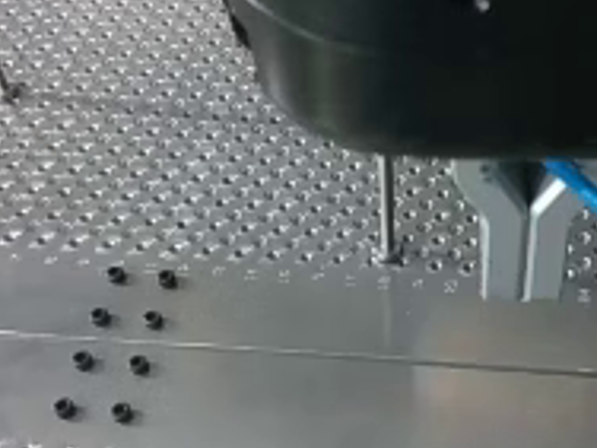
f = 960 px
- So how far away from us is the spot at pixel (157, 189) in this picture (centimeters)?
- 64 centimeters, roughly.
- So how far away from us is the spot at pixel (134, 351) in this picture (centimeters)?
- 56 centimeters, roughly.
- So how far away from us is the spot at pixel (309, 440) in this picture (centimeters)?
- 51 centimeters, roughly.
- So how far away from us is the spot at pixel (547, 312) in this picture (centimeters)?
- 55 centimeters, roughly.
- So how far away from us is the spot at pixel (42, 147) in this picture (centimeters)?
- 68 centimeters, roughly.
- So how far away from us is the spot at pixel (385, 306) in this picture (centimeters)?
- 56 centimeters, roughly.
